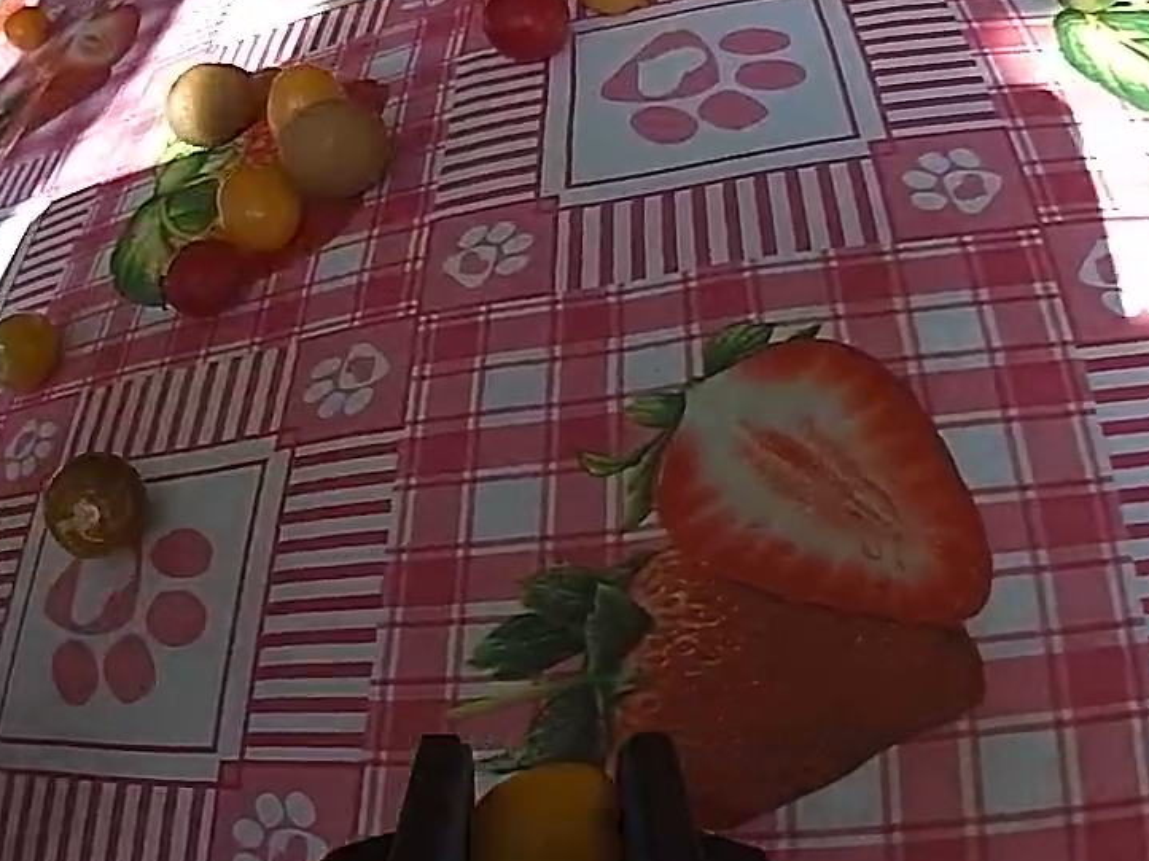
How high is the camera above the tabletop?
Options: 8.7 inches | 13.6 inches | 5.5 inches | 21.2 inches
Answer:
5.5 inches
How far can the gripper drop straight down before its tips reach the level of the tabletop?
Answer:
0.6 inches
